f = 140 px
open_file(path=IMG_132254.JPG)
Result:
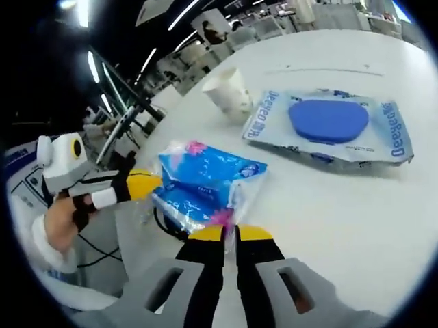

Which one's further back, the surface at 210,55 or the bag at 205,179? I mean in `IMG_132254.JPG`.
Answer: surface at 210,55
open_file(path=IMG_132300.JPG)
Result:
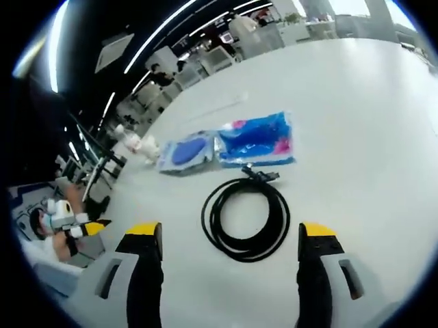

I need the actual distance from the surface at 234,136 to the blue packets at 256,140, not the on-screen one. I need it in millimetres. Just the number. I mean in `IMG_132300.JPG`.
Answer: 40
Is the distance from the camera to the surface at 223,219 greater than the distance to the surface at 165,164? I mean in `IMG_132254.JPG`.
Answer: Nope
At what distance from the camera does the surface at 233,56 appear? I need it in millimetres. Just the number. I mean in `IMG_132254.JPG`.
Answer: 698
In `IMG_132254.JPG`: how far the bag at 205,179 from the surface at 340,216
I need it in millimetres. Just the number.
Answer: 142
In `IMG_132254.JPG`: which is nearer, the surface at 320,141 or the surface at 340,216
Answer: surface at 340,216
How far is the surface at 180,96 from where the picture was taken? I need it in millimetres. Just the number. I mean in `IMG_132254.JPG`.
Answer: 1880
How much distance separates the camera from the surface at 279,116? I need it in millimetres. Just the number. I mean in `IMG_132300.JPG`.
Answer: 192
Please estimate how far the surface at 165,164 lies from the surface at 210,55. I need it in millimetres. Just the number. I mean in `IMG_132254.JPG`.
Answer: 4284
